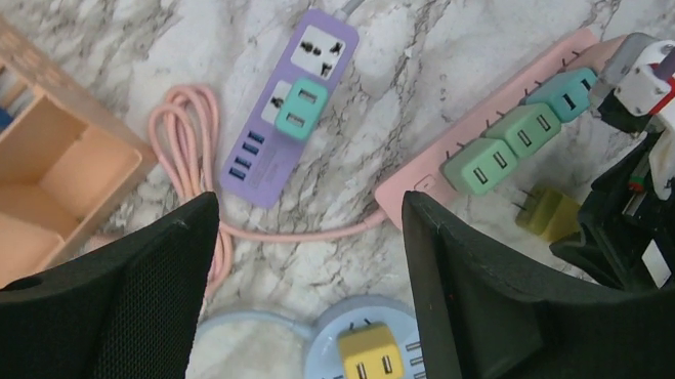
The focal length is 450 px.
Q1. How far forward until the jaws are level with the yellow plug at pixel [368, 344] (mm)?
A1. 9 mm.

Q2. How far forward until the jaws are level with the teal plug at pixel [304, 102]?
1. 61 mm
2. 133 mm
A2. 2.

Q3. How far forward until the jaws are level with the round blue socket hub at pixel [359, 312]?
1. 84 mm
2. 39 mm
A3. 2.

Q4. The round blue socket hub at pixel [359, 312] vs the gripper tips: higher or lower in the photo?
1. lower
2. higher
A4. 1.

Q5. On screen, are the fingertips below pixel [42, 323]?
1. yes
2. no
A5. 2.

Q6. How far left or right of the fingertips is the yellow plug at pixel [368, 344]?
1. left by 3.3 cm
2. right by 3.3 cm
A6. 2.

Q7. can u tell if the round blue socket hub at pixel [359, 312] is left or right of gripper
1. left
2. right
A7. 2.

